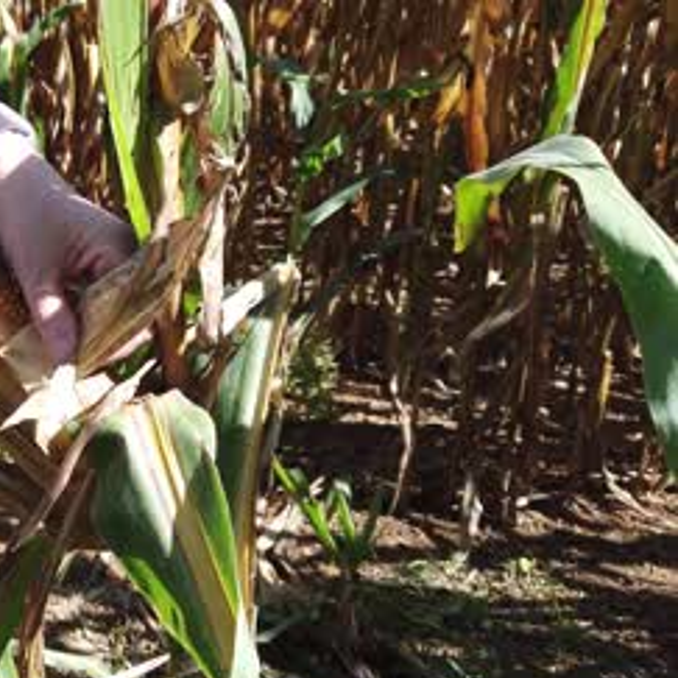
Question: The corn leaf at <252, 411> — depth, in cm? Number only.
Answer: 147.4

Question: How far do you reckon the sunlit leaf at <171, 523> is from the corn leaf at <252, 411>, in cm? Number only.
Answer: 13.2

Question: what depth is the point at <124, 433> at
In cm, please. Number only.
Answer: 138.4

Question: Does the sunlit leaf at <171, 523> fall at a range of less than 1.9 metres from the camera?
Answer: yes

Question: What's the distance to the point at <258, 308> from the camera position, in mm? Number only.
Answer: 1498

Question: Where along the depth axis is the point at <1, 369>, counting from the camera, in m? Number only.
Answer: 1.501

